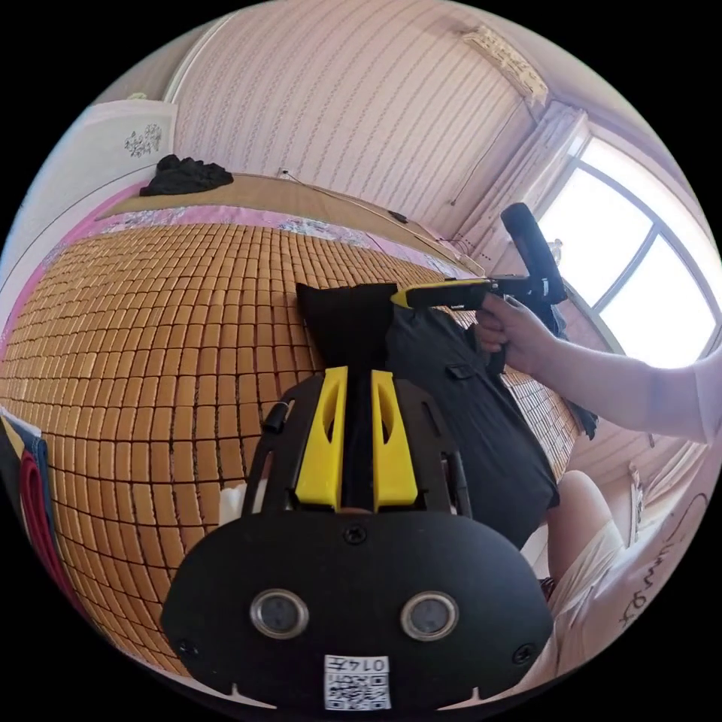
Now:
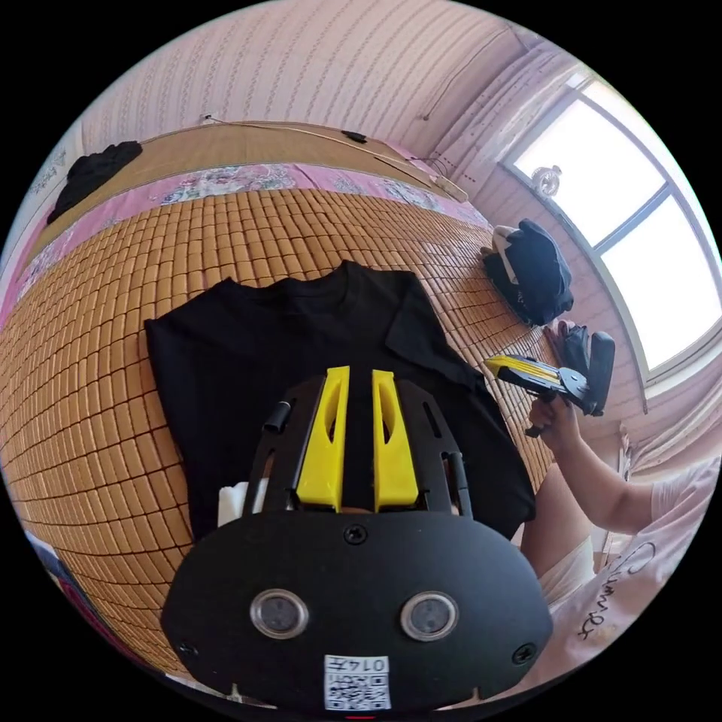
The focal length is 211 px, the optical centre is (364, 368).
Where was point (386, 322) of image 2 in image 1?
[438, 336]
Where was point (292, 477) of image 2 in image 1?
on the gripper
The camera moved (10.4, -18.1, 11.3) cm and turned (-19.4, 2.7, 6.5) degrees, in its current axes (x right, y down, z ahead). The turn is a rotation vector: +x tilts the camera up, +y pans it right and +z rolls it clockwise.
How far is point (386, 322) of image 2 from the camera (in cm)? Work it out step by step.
Same point in image 1: (438, 336)
Lens distortion: small
Without the rotation = (438, 336) rotated by (19.4, -2.7, -6.5) degrees = (427, 248)
Shift in y = 248 - 322 = -74 px
Pixels from centre = 248 - 368 = -120 px
Depth = (focal length * move down - pixels from centre * move ahead) / shift = (211 * (-18.1) - (-120) * 11.3) / (-74) = (-3819.1 - (-1356)) / (-74) = -2463.1 / (-74) = 33.3 cm
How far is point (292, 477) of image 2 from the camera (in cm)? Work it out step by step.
Same point in image 1: it moves with the camera, so can't triangulate
Depth by eye ~ 6.3 cm
